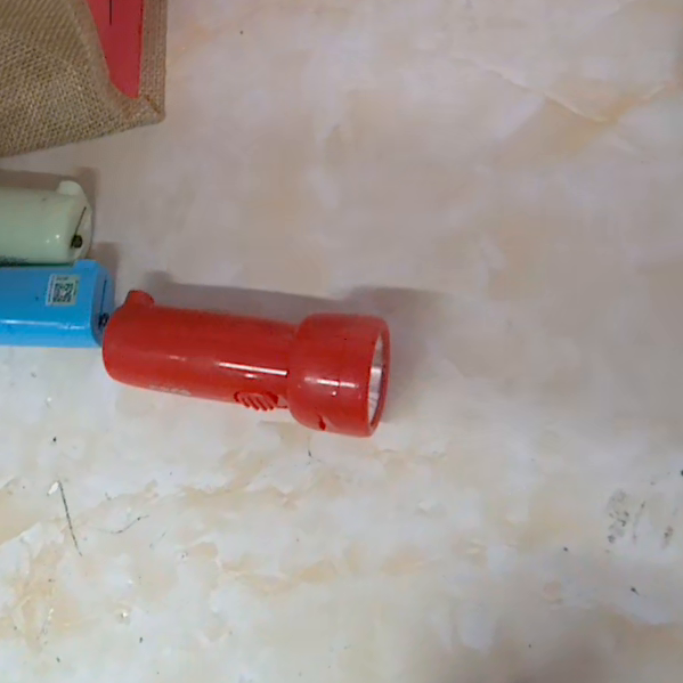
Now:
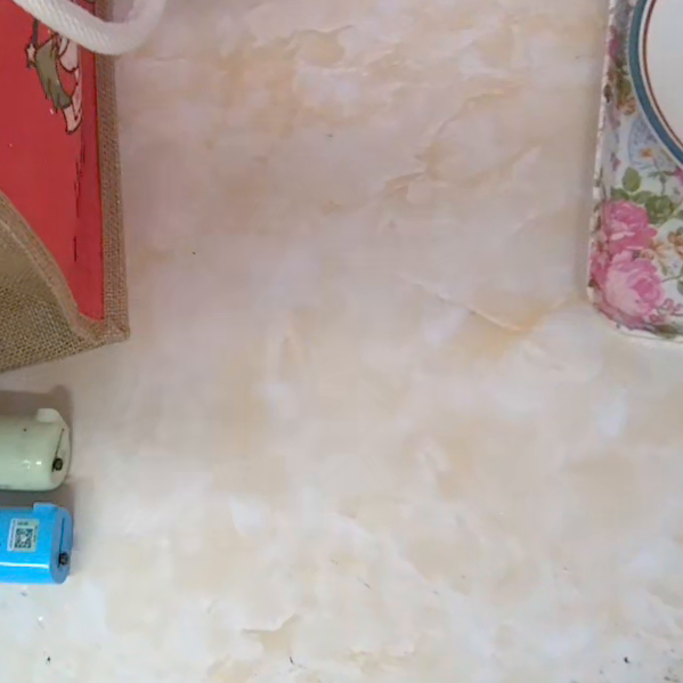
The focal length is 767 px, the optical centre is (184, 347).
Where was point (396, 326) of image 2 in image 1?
[461, 114]
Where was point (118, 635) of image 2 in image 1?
[128, 420]
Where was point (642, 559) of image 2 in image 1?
out of view
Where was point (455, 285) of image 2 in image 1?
[534, 71]
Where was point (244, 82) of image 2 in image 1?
out of view
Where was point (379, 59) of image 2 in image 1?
out of view
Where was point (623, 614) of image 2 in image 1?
out of view
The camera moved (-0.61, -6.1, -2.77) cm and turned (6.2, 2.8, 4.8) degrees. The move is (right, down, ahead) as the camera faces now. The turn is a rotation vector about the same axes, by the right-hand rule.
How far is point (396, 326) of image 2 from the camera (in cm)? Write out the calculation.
Match in image 1: (461, 114)
Lens distortion: small, but non-square pixels can throw off triangulation
Estimated depth ≈ 39.6 cm
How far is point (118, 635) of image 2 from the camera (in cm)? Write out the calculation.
Match in image 1: (128, 420)
Lens distortion: small, but non-square pixels can throw off triangulation
Estimated depth ≈ 38.5 cm
